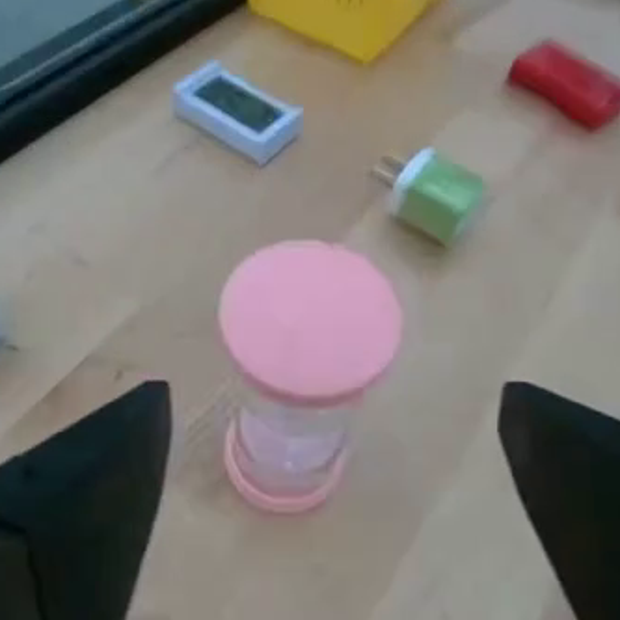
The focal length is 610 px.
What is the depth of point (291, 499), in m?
0.211
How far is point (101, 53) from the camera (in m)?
0.326
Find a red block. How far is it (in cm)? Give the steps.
Location: (553, 73)
Edge pixels: (522, 54), (618, 112)
Size in the image = √((618 − 522)² + (112 − 54)²) = 112 px
Real size ≈ 6.3 cm
Depth = focal length × real size / size in the image = 610 × 6.3 / 112 = 34.3 cm
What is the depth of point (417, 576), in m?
0.202
